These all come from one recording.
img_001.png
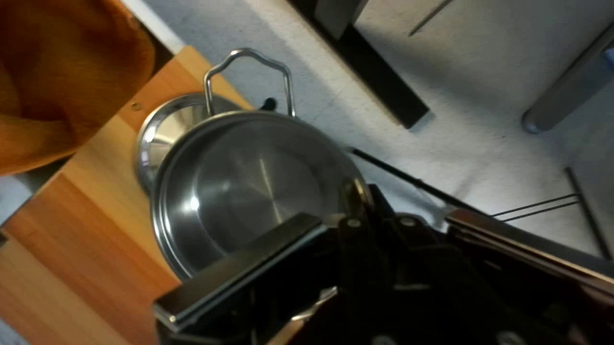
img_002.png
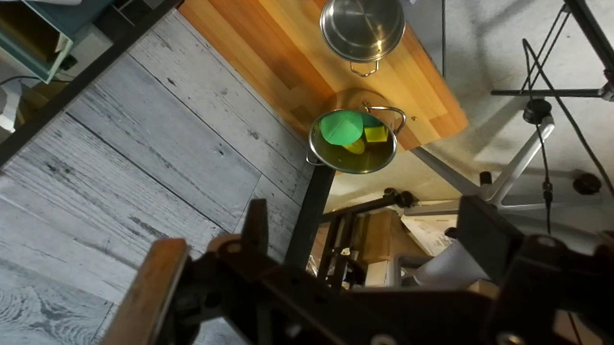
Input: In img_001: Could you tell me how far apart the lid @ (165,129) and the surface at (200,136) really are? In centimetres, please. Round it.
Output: 12 centimeters
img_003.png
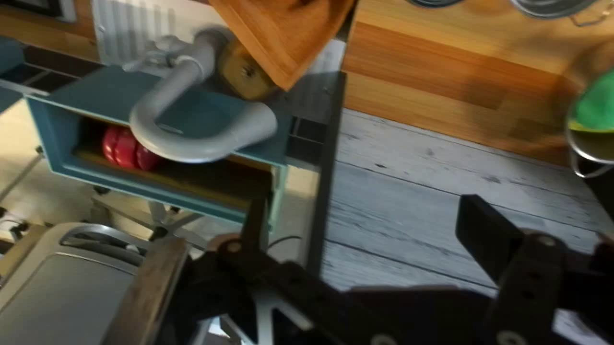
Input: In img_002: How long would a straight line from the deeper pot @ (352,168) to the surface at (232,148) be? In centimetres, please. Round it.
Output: 18 centimeters
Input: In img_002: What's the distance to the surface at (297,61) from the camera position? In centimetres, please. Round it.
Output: 50 centimeters
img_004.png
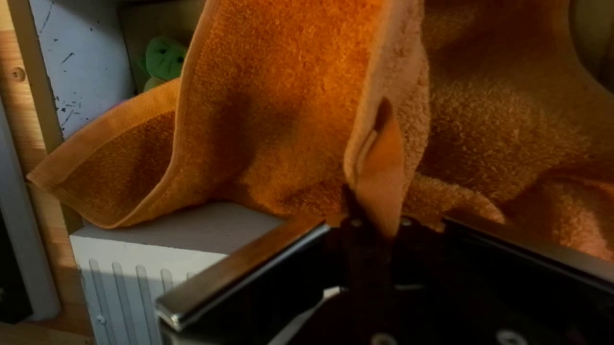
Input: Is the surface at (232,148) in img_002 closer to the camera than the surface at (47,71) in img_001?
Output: no
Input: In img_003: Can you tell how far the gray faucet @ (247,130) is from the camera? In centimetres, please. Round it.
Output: 33 centimeters
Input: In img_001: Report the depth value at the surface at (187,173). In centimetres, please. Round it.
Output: 18 centimeters
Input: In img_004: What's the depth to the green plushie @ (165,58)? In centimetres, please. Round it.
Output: 25 centimeters
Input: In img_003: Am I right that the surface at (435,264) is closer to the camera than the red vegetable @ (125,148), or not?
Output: yes
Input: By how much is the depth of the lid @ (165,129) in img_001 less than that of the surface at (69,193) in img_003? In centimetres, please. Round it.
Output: 134 centimeters
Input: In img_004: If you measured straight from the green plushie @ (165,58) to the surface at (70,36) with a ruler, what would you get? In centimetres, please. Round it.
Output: 6 centimeters
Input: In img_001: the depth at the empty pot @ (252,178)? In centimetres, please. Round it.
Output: 18 centimeters
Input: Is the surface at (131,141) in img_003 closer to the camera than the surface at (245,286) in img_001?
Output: no
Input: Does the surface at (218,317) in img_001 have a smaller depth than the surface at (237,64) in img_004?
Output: yes
